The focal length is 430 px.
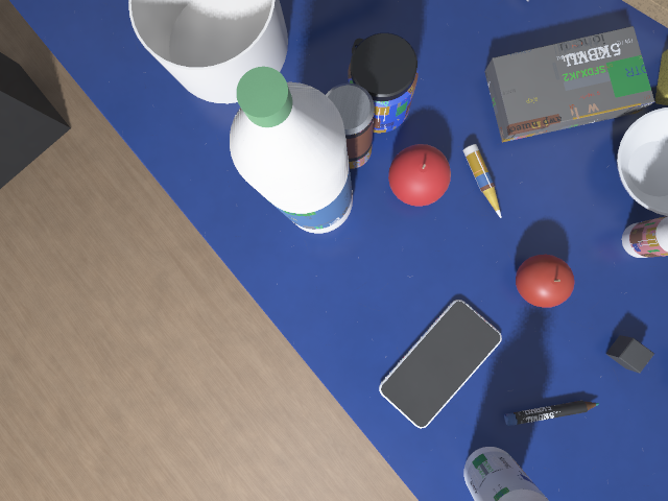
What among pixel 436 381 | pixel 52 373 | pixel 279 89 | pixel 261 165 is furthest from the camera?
pixel 52 373

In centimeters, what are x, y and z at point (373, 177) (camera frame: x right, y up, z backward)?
(5.0, 9.3, -54.9)

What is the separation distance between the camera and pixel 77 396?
1289 millimetres

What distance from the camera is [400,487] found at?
1205 millimetres

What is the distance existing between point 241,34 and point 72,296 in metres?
1.097

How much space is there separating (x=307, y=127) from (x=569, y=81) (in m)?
0.394

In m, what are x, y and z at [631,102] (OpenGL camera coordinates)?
(0.349, 0.173, -0.500)

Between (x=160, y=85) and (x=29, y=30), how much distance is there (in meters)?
1.219

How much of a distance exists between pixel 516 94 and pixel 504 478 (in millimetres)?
427

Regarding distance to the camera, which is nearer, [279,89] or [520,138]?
[279,89]

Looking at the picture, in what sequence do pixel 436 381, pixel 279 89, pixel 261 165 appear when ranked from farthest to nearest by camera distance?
pixel 436 381 → pixel 261 165 → pixel 279 89

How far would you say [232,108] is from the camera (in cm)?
57.0

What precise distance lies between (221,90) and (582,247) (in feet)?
1.596

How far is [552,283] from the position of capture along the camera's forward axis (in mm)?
469

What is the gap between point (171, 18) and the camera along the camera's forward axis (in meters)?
0.571

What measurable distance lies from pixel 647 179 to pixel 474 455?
0.396m

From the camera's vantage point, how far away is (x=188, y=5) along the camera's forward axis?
581mm

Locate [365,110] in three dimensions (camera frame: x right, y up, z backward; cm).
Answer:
(3.1, 13.8, -41.9)

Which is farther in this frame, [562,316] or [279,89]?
[562,316]

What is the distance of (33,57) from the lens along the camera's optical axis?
138.7cm

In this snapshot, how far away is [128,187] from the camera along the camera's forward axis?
1330 mm

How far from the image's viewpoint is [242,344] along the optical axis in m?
1.267

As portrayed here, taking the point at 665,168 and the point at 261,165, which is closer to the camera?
the point at 261,165
